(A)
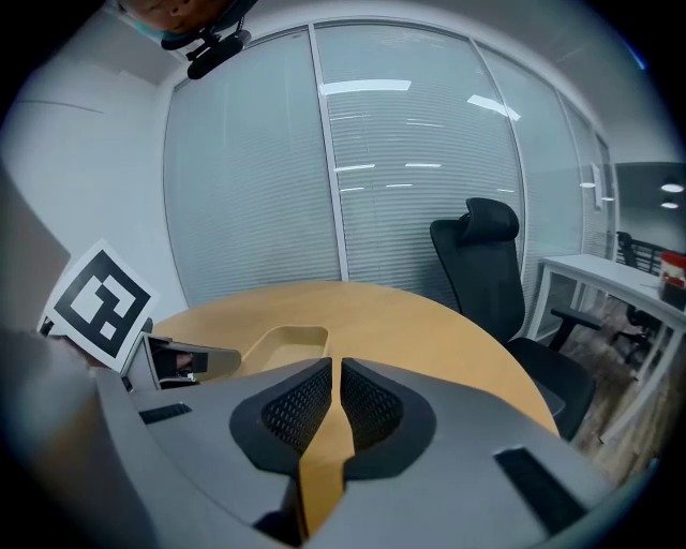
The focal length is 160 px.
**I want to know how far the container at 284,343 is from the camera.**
9.9 in.

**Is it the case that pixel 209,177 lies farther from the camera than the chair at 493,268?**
Yes.

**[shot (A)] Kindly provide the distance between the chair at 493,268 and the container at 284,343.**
30.1 in.

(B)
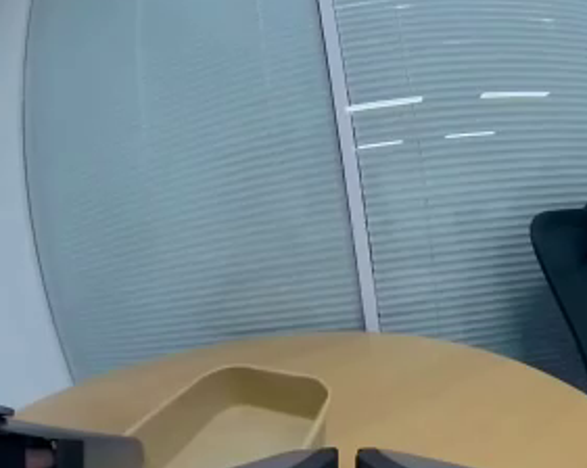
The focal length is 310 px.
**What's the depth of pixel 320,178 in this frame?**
28.3 in.

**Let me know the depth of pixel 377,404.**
13.7 in.

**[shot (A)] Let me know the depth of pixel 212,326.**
15.1 in.

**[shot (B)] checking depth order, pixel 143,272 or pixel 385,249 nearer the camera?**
Pixel 385,249.

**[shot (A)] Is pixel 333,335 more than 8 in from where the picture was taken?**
Yes.

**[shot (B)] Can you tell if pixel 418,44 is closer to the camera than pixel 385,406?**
No.

